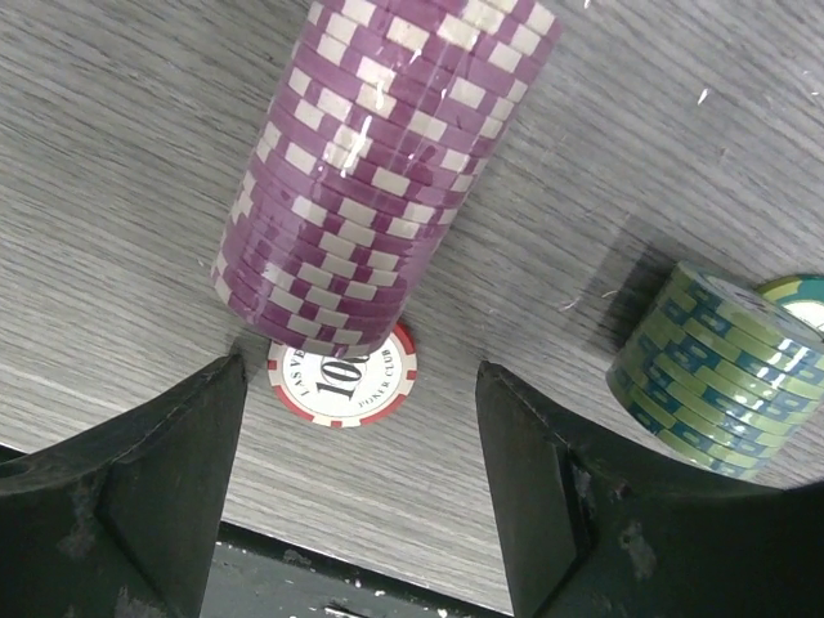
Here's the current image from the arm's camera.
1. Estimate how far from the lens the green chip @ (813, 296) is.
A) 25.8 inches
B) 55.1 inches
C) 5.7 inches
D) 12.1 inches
C)
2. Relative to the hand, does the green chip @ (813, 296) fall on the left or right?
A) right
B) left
A)
